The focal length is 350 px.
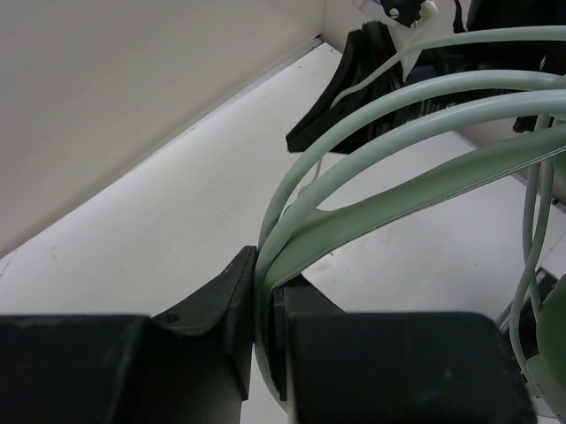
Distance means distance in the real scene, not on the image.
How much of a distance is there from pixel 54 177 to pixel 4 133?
0.122m

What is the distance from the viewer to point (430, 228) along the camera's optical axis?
2.218 feet

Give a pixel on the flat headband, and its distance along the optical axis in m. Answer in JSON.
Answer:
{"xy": [398, 194], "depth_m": 0.100}

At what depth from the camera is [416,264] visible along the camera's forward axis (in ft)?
2.116

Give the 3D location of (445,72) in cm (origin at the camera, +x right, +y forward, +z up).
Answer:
(12.3, 26.2, 11.0)

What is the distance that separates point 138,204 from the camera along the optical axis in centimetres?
69.4

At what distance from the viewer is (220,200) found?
0.698 metres

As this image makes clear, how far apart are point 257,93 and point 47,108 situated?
0.437 meters

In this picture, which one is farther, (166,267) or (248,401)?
(166,267)

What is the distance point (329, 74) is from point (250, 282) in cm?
83.3

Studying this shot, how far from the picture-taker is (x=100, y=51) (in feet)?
1.737

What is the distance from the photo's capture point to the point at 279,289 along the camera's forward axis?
0.097 meters

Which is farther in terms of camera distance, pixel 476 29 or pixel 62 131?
pixel 62 131

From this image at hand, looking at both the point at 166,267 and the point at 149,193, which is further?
the point at 149,193

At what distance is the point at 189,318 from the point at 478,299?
66.8 centimetres

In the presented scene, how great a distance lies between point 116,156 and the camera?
0.695 m

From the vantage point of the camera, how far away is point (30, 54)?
0.465 meters

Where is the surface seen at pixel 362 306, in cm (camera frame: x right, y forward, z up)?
(13.6, 61.2, -16.0)
